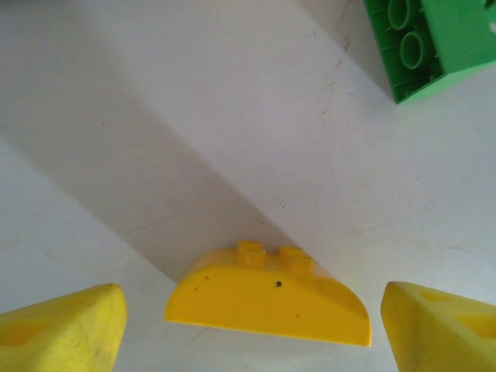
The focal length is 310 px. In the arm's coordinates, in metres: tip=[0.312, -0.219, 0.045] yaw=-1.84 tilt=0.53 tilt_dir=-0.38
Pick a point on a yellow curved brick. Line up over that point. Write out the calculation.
Yellow curved brick: pixel (268, 299)
Going straight down, the gripper lands at: (253, 298)
Offset right in the image ~ 0.004 m
Offset up in the image ~ 0.001 m
Image right, in the arm's axes = (cos(yaw), sin(yaw)) = (cos(-1.84), sin(-1.84)) = (-0.266, -0.964)
Image up, in the arm's axes = (-sin(yaw), cos(yaw)) = (0.964, -0.266)
Move = offset right * image right + offset up * image up = 0.004 * (-0.266, -0.964) + 0.001 * (0.964, -0.266) = (0.000, -0.004) m
Goal = tip + move = (0.312, -0.219) + (0.000, -0.004) = (0.312, -0.223) m
Distance to move = sqrt(0.000**2 + (-0.004)**2) = 0.004 m
Already lined up (within 0.02 m)? 0.004 < 0.02, so yes
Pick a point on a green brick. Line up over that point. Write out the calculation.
Green brick: pixel (434, 43)
Going straight down, the gripper lands at: (253, 298)
Offset right in the image ~ 0.059 m
Offset up in the image ~ 0.081 m
Image right, in the arm's axes = (cos(yaw), sin(yaw)) = (cos(-1.84), sin(-1.84)) = (-0.266, -0.964)
Image up, in the arm's axes = (-sin(yaw), cos(yaw)) = (0.964, -0.266)
Move = offset right * image right + offset up * image up = 0.059 * (-0.266, -0.964) + 0.081 * (0.964, -0.266) = (0.062, -0.078) m
Goal = tip + move = (0.312, -0.219) + (0.062, -0.078) = (0.374, -0.297) m
Distance to move = sqrt(0.062**2 + (-0.078)**2) = 0.100 m
Already lined up (within 0.02 m)? 0.100 >= 0.02, so no
